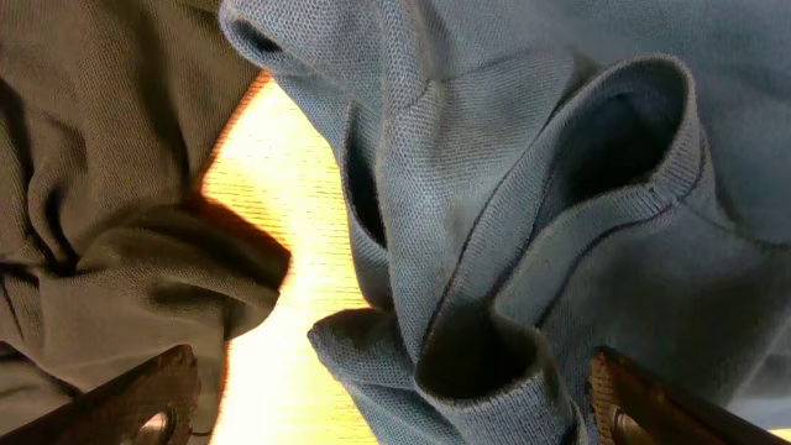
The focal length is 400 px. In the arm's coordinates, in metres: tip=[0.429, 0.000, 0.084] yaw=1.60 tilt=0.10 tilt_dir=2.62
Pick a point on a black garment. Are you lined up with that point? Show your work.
Black garment: pixel (130, 282)
Where the gripper would land: (384, 223)
Offset right in the picture ≈ -0.091 m
Offset up in the picture ≈ -0.005 m
Picture right, in the arm's axes = (cos(yaw), sin(yaw)) = (cos(1.60), sin(1.60)) = (-0.029, 1.000)
Picture up, in the arm's axes = (-sin(yaw), cos(yaw)) = (-1.000, -0.029)
Move = offset right · picture right + offset up · picture up = -0.091 · (-0.029, 1.000) + (-0.005) · (-1.000, -0.029) = (0.008, -0.091) m
New position = tip + move = (0.429, 0.000) + (0.008, -0.091) = (0.437, -0.091) m
Length of the move = √(0.008² + (-0.091)²) = 0.091 m
Lined up (within 0.02 m)? 0.091 ≥ 0.02, so no
